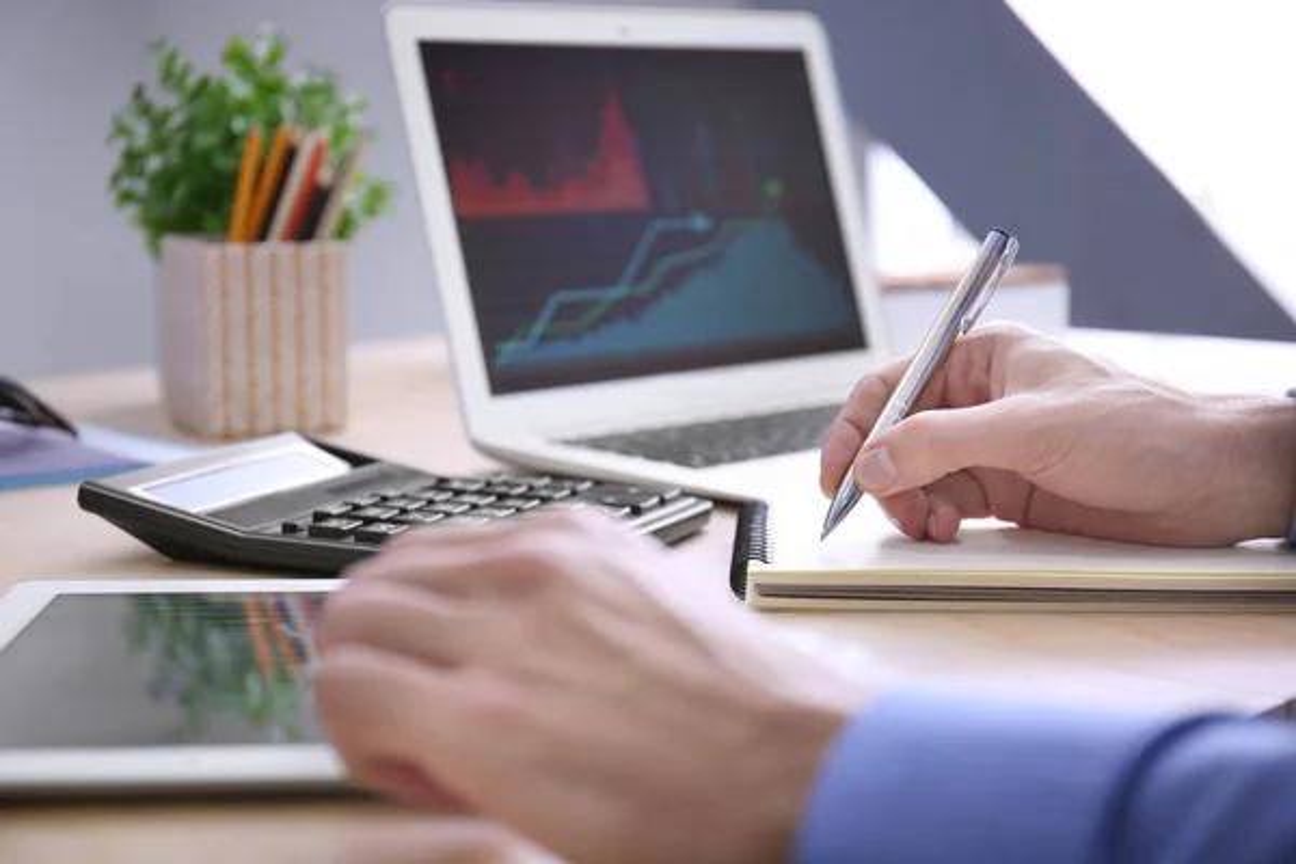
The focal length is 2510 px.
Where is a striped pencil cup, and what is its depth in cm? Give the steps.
Position in the image: (253, 335)
Edge pixels: (221, 240), (284, 430)
Size in the image = sqrt((284 - 221)^2 + (430 - 240)^2) = 200 px
Real size ≈ 10.3 cm
Depth = focal length * real size / size in the image = 2510 * 10.3 / 200 = 129.3 cm
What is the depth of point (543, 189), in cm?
124.8
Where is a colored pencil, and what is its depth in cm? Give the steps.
Position in the image: (268, 184)
Edge pixels: (249, 240), (286, 126)
Size in the image = sqrt((286 - 249)^2 + (240 - 126)^2) = 120 px
Real size ≈ 6.2 cm
Depth = focal length * real size / size in the image = 2510 * 6.2 / 120 = 129.7 cm
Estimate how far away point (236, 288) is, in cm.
128.1
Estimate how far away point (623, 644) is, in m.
0.761
